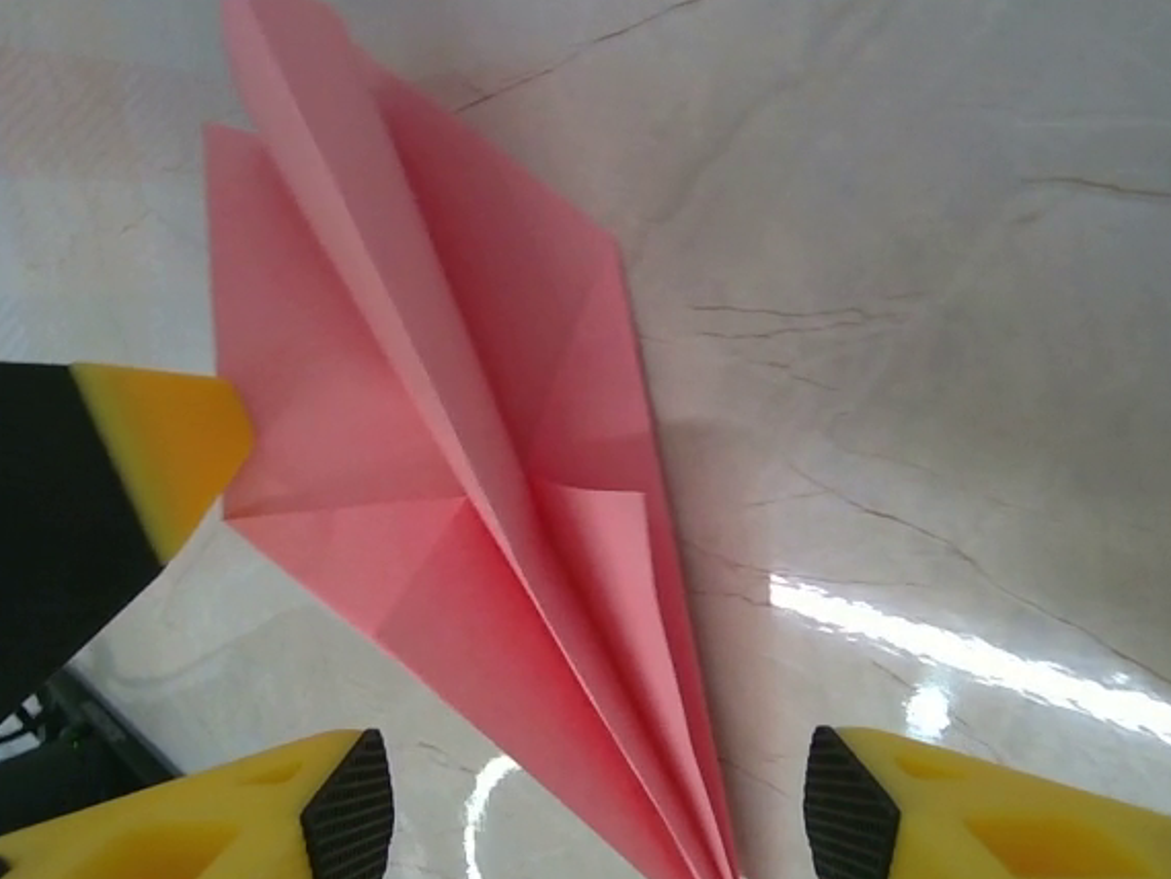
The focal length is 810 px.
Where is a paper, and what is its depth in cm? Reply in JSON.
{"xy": [413, 512], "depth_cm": 16.7}
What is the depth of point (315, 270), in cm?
16.9
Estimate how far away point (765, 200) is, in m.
0.13
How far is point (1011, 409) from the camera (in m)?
0.11
